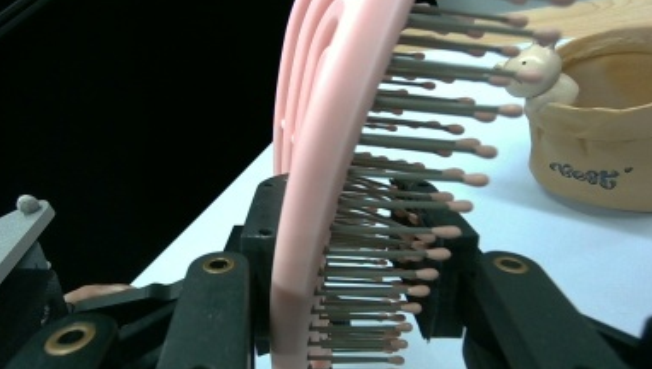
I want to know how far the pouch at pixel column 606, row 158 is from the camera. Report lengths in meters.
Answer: 0.189 meters.
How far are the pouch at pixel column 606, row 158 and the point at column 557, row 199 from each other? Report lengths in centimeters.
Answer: 5.8 centimeters.
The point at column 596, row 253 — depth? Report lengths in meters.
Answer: 0.208 meters.
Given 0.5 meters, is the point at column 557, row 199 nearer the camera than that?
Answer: Yes.
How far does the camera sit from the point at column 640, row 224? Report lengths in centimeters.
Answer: 20.7 centimeters.
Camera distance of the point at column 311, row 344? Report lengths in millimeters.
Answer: 82 millimeters.
